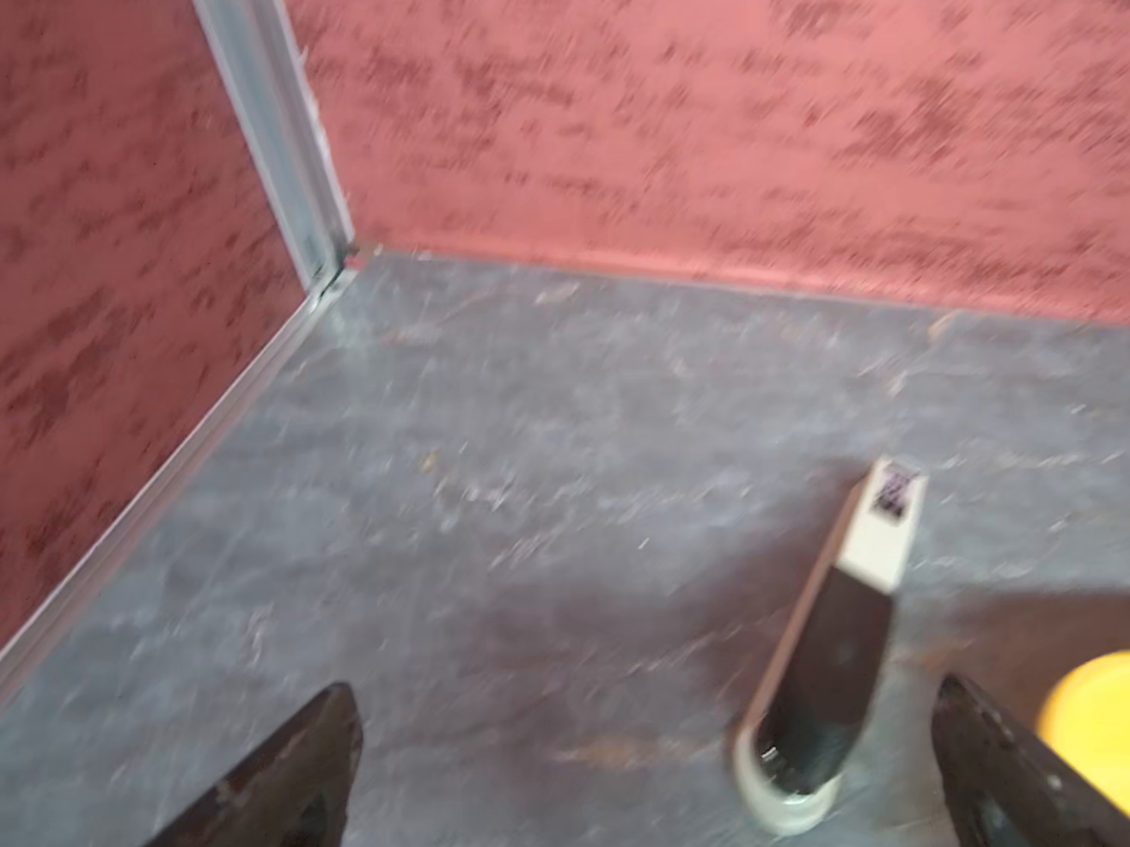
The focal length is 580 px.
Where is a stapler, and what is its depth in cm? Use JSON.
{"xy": [826, 673], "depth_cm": 18.2}
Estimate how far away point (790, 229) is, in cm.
43.8
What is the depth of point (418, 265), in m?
0.44
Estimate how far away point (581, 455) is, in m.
0.32
